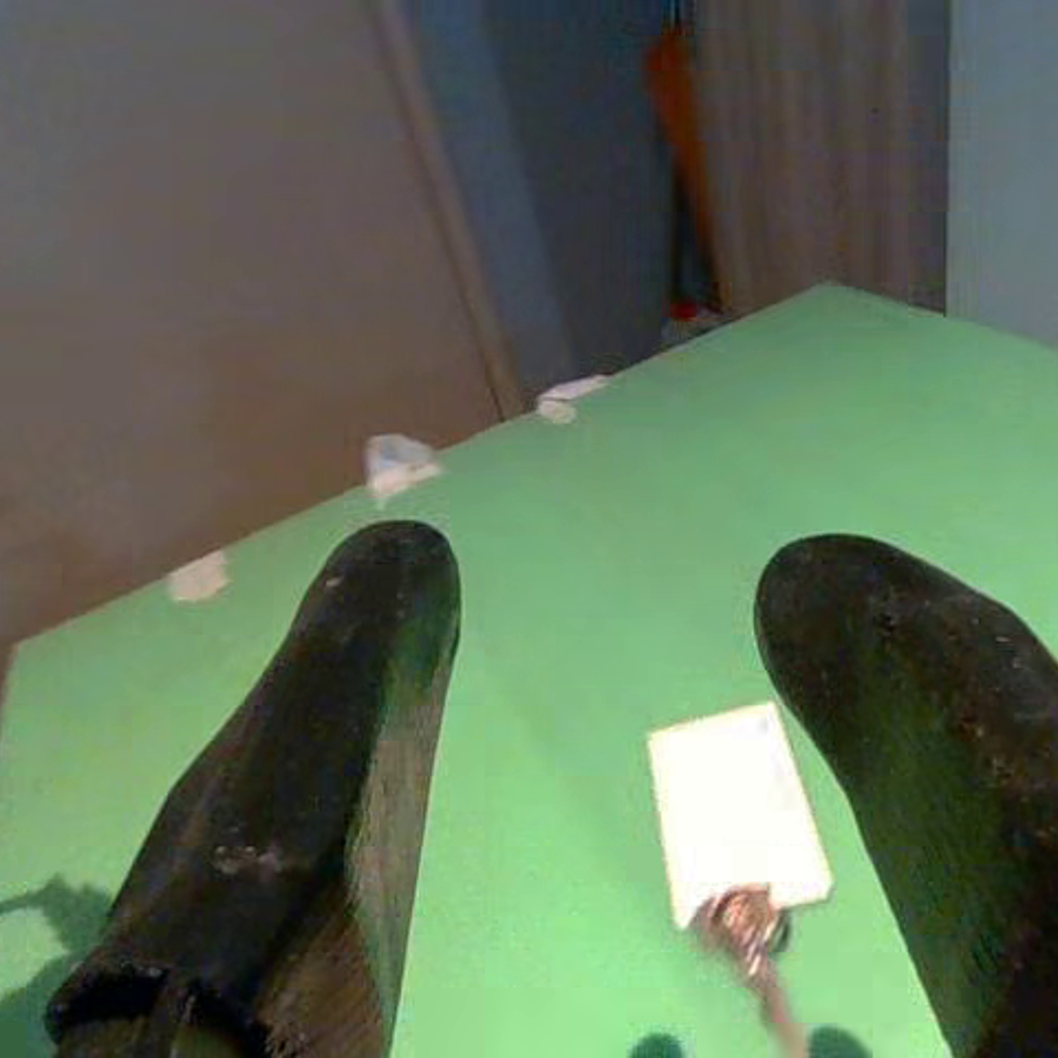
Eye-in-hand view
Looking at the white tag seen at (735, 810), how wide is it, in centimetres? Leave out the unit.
5.3
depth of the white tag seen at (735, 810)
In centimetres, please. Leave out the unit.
32.6
